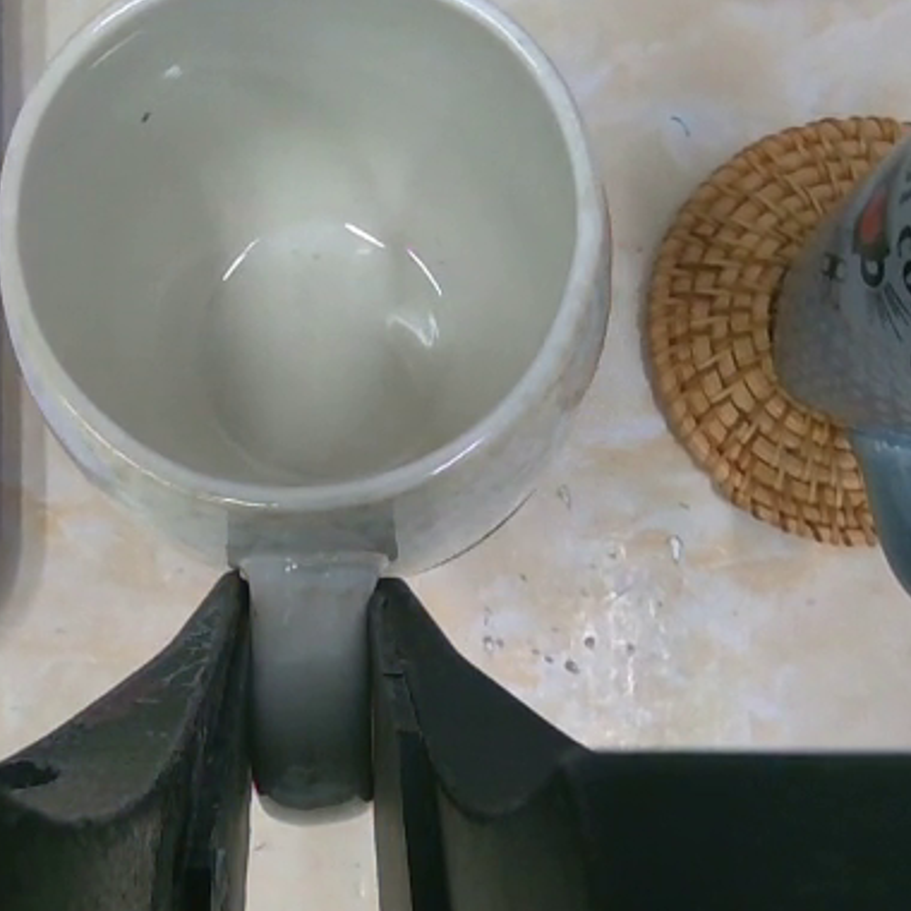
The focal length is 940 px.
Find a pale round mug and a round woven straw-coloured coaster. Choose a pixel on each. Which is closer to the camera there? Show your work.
Pale round mug: at (305, 250), depth ~ 16.8 cm
Round woven straw-coloured coaster: at (773, 454), depth ~ 22.7 cm
Compare the depths: 16.8 < 22.7
Closer: pale round mug
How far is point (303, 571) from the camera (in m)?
0.129
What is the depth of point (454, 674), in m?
0.105
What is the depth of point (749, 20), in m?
0.242
